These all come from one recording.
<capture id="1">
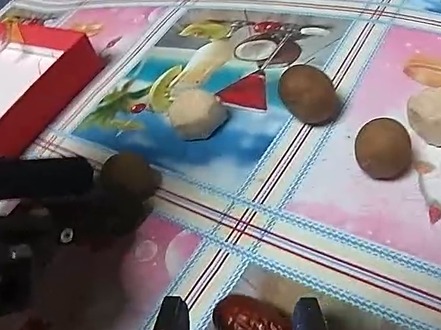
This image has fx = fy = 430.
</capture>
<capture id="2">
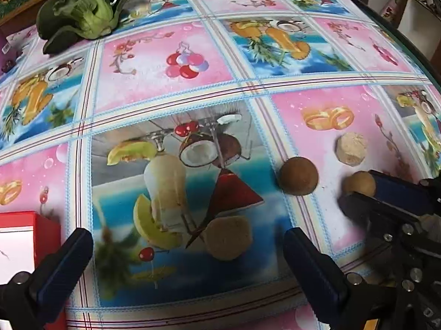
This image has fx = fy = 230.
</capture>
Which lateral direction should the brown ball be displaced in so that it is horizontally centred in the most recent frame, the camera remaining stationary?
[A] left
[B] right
A
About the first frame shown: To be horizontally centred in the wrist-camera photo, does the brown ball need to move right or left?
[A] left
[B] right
A
